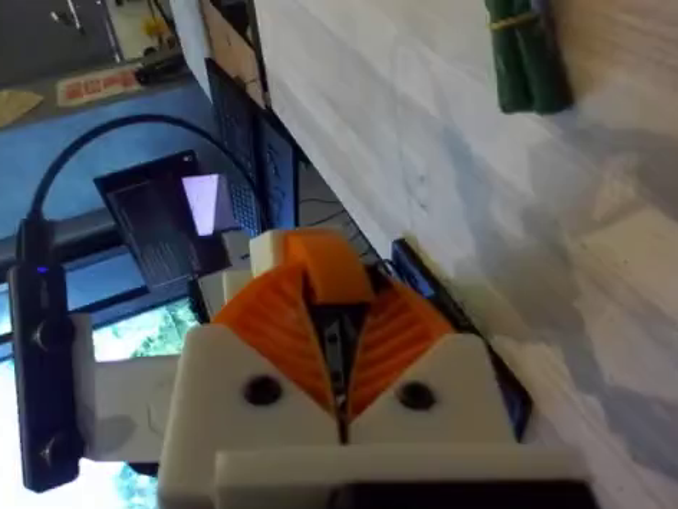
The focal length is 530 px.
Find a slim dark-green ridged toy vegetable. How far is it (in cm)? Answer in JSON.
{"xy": [526, 58], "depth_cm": 24.9}
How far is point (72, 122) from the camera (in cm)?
293.7
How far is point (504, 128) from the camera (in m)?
0.309
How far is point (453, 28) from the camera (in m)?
0.324
